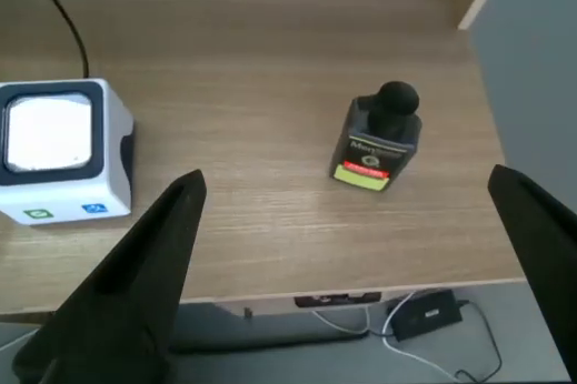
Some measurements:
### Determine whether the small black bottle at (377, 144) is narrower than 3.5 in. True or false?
True

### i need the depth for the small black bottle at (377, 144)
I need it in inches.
The small black bottle at (377, 144) sits about 12.1 in away.

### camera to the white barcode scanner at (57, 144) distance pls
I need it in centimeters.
30.4 cm from the camera.

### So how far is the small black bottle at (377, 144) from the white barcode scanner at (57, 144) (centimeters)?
Estimated: 27.1 cm.

